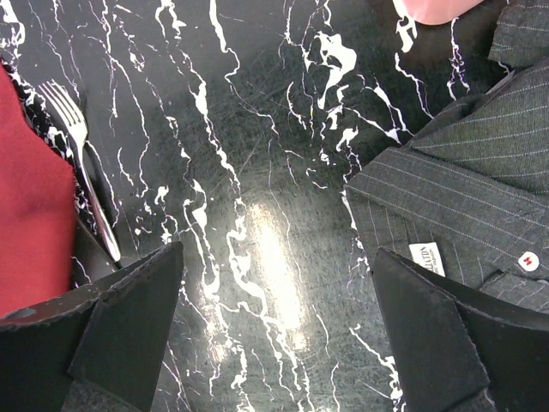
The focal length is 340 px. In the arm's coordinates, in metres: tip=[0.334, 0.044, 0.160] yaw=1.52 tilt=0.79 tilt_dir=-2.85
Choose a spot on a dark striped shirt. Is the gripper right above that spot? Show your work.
Dark striped shirt: pixel (467, 180)
Spot straight below the gripper: (331, 209)
Gap right in the image ~ 0.092 m
Gap up in the image ~ 0.028 m
Image right, in the arm's axes = (cos(yaw), sin(yaw)) = (cos(1.52), sin(1.52)) = (0.051, 0.999)
Image up, in the arm's axes = (-sin(yaw), cos(yaw)) = (-0.999, 0.051)
Move = gap right * image right + gap up * image up = 0.092 * (0.051, 0.999) + 0.028 * (-0.999, 0.051) = (-0.023, 0.093) m
Goal = tip + move = (0.334, 0.044) + (-0.023, 0.093) = (0.311, 0.137) m
Distance to move = sqrt((-0.023)**2 + 0.093**2) = 0.096 m
Lined up (within 0.02 m)? 0.096 >= 0.02, so no
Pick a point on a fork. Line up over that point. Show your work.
Fork: pixel (81, 142)
Spot straight below the gripper: (331, 209)
Gap right in the image ~ -0.267 m
Gap up in the image ~ 0.064 m
Image right, in the arm's axes = (cos(yaw), sin(yaw)) = (cos(1.52), sin(1.52)) = (0.051, 0.999)
Image up, in the arm's axes = (-sin(yaw), cos(yaw)) = (-0.999, 0.051)
Move = gap right * image right + gap up * image up = -0.267 * (0.051, 0.999) + 0.064 * (-0.999, 0.051) = (-0.078, -0.263) m
Goal = tip + move = (0.334, 0.044) + (-0.078, -0.263) = (0.256, -0.219) m
Distance to move = sqrt((-0.078)**2 + (-0.263)**2) = 0.274 m
Already lined up (within 0.02 m)? 0.274 >= 0.02, so no
